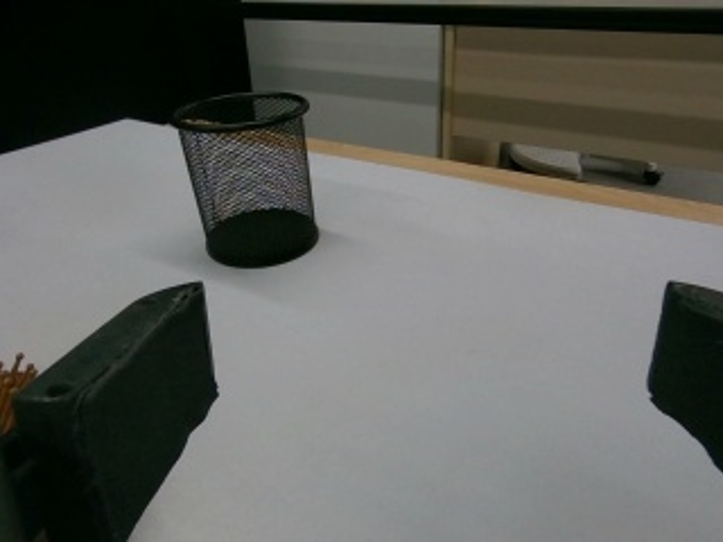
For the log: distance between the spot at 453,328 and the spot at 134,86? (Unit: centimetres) about 159.5 cm
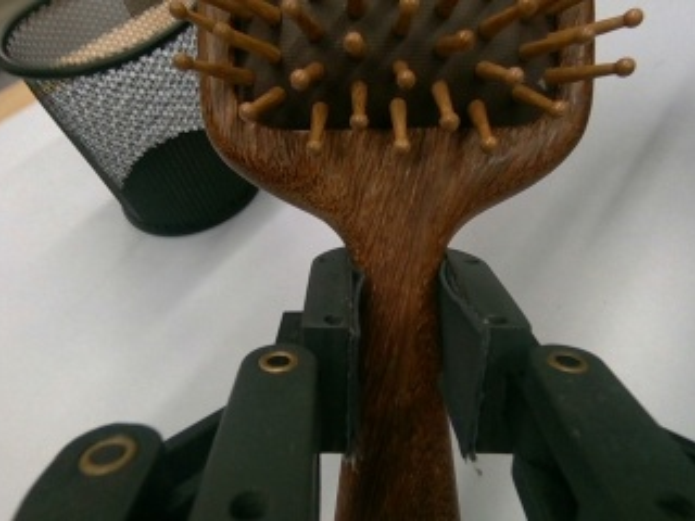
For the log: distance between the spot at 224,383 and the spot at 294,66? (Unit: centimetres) about 14.5 cm
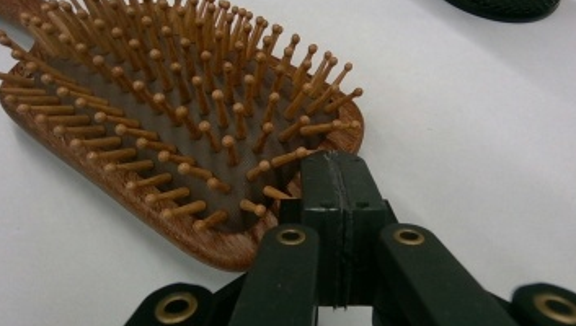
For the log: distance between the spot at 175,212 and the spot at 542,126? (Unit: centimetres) about 15.7 cm
